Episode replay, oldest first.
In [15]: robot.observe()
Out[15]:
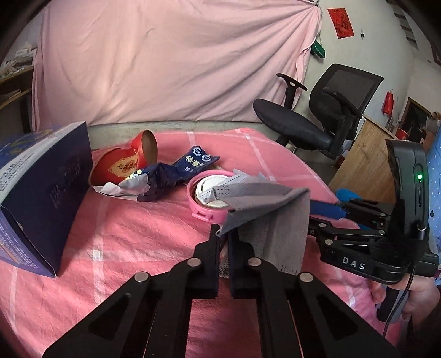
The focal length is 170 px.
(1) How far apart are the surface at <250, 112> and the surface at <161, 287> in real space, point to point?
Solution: 118.8 centimeters
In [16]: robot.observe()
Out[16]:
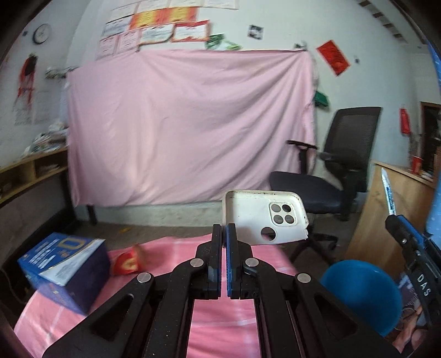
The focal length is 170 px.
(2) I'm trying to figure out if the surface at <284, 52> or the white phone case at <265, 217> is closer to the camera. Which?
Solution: the white phone case at <265, 217>
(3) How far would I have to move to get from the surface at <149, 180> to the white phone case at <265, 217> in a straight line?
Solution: 110.3 centimeters
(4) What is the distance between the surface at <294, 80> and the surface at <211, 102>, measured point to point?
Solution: 63.7 centimeters
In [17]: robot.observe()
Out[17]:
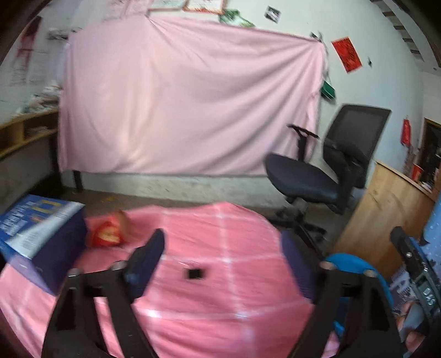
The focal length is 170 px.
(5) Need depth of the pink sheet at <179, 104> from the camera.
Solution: 93.4 centimeters
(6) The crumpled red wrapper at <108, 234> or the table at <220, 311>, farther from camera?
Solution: the crumpled red wrapper
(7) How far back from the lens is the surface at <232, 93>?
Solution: 94.5 centimeters
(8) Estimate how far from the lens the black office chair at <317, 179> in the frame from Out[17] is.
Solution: 69.6 centimeters
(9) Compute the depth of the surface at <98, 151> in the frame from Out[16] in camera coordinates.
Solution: 96.6 centimeters
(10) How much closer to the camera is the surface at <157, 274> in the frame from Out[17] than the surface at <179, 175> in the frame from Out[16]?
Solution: 92.4 centimeters
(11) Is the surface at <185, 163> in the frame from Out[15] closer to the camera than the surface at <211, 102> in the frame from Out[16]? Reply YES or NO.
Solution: YES
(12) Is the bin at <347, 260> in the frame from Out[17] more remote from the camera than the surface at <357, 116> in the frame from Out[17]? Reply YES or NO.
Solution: NO
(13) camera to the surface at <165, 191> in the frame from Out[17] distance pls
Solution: 122.7 centimeters
